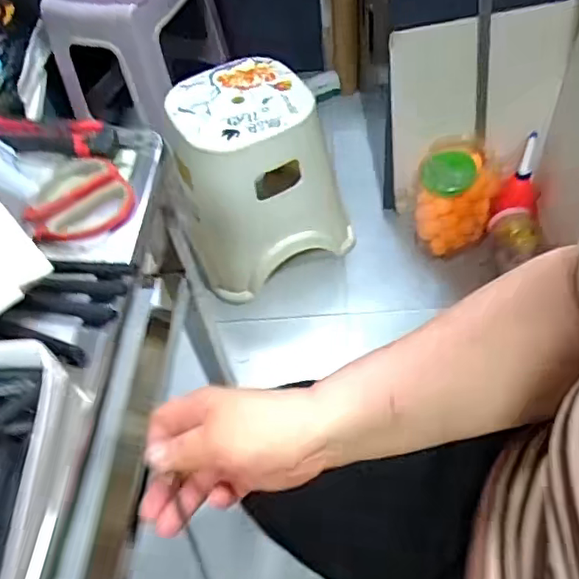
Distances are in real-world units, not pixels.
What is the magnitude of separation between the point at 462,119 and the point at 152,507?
103.3 centimetres

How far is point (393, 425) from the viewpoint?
1.158 ft

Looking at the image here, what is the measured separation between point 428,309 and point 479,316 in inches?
33.86

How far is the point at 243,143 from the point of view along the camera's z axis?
3.462 feet

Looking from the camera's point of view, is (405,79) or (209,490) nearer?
(209,490)

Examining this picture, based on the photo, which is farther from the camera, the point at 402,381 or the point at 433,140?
the point at 433,140

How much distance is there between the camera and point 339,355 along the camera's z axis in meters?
1.283

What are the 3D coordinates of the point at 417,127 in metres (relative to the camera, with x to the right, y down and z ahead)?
(0.257, -0.326, 1.181)

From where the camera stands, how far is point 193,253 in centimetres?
122.1

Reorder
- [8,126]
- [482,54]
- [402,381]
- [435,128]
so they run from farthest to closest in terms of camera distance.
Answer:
[435,128], [482,54], [8,126], [402,381]

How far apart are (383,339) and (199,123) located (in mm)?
576

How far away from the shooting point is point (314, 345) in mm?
1289

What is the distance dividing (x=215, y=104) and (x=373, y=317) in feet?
1.742

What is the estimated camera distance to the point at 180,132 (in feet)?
3.514

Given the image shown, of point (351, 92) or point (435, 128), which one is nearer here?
point (435, 128)

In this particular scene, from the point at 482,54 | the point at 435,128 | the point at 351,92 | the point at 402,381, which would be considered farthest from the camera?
the point at 351,92

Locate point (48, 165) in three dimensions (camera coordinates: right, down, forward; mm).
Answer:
(-219, -113, 535)

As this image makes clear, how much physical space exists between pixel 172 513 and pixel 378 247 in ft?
3.444

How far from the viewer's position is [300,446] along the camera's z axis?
0.338 m

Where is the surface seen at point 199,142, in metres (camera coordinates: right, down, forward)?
(-0.162, -0.266, 1.060)

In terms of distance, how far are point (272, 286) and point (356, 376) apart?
2.986 feet

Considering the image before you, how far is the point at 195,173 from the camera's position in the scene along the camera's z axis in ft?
3.664

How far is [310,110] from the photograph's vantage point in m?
1.059
